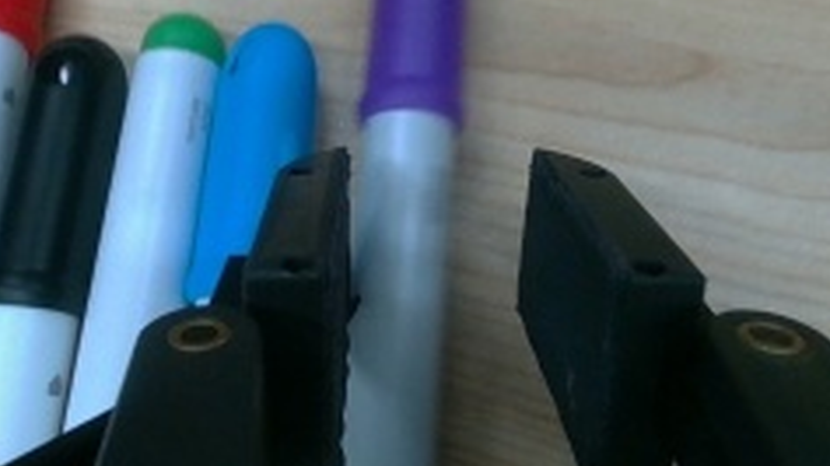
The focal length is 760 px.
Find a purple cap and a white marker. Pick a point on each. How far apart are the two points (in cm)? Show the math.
Purple cap: pixel (411, 82), depth ≈ 12.2 cm
White marker: pixel (166, 127), depth ≈ 12.1 cm
Gap in the image plane ≈ 4.0 cm
Depth gap = 12.2 − 12.1 = 0.1 cm
Straight-line distance = √(gap in the image plane² + depth gap²) = √(4.0² + 0.1²) = 4.0 cm
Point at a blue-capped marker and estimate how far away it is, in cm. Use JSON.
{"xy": [264, 124], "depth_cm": 11.8}
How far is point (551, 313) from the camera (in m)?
0.09
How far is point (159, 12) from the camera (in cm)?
14.5
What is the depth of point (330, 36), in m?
0.14
